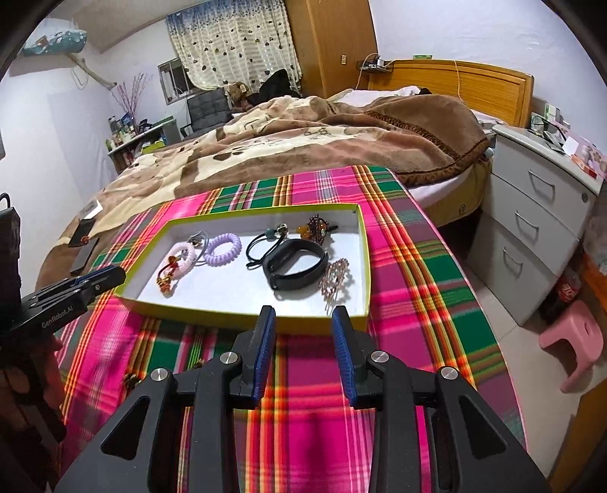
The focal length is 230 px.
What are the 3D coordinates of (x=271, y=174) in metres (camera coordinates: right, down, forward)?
(-0.084, -0.222, 0.620)

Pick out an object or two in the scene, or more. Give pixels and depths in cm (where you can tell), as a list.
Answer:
- rhinestone clip (336, 283): 21.4 cm
- plaid cloth (410, 288): 20.2 cm
- pink stool (573, 341)
- black smart band (296, 266)
- black hair tie (262, 243)
- purple coil tie (224, 245)

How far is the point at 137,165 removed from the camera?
1105mm

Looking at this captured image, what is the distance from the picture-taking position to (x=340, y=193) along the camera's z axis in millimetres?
348

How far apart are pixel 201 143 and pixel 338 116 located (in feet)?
2.38

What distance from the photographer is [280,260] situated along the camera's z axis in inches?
9.45

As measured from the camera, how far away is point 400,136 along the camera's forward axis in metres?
0.67

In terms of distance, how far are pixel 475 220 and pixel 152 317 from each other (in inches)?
37.90

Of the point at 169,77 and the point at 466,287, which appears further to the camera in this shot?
the point at 169,77

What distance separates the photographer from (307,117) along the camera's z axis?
3.573 ft

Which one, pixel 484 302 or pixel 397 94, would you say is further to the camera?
pixel 397 94

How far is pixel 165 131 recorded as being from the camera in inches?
73.72

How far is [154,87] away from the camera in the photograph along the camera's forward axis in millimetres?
1735

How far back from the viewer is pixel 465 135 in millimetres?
529

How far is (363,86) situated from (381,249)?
2.02 metres

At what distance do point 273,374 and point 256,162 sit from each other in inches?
26.05

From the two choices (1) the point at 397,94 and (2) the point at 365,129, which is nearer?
(2) the point at 365,129

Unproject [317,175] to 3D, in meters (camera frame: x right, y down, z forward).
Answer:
(0.028, -0.146, 0.415)
